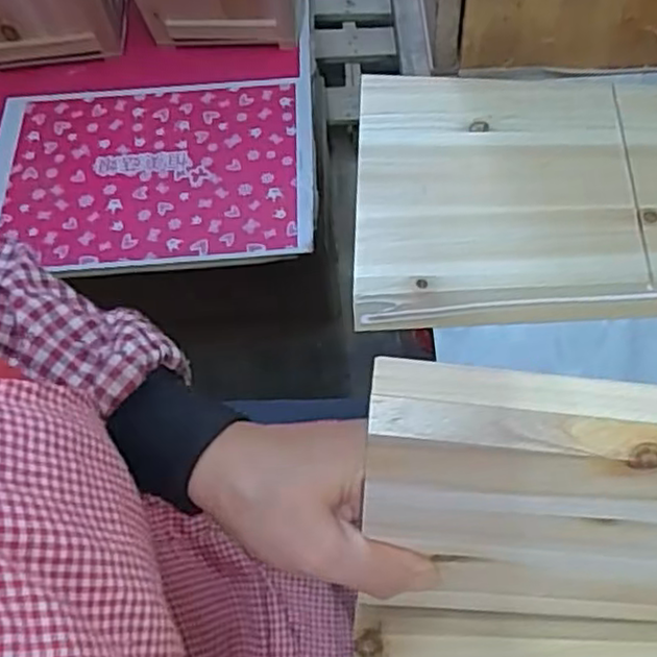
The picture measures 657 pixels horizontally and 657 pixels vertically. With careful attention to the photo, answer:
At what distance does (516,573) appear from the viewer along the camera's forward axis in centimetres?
33.0

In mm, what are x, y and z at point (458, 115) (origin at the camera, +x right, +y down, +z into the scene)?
(104, -170, 543)

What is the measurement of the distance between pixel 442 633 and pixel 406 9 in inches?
20.79

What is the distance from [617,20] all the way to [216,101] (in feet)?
1.915

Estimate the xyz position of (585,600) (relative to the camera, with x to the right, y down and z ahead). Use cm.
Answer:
(12.9, 13.4, 35.5)

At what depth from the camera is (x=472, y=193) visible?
50.9 centimetres

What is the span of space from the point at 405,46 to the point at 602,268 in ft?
0.977

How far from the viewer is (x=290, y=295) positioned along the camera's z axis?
1102mm

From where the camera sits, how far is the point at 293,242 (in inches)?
33.84

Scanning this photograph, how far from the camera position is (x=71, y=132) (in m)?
0.972

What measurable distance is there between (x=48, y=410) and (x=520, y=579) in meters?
0.222

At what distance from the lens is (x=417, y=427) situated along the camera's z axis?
0.225 metres

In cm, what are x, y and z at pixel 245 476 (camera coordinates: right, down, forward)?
(-3.3, 6.1, 30.5)

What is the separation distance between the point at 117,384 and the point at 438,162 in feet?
1.018

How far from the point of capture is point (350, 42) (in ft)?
4.861

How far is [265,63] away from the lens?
1.000 m

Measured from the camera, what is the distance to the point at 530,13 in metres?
0.532

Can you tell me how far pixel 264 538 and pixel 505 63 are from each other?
45.3 centimetres
